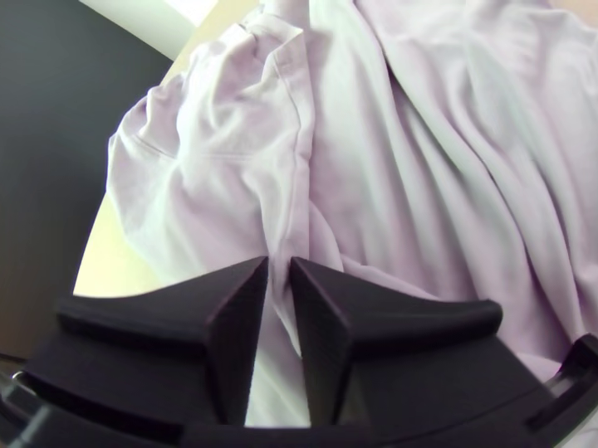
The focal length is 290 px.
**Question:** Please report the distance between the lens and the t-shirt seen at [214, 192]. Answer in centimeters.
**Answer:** I'd estimate 15.1 cm.

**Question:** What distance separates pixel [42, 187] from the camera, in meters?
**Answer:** The camera is 0.853 m from pixel [42, 187].

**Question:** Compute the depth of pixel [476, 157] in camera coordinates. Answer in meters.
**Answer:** Approximately 0.100 m.

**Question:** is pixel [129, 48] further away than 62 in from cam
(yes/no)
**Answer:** No.

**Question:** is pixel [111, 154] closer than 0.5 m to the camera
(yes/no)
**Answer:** Yes.

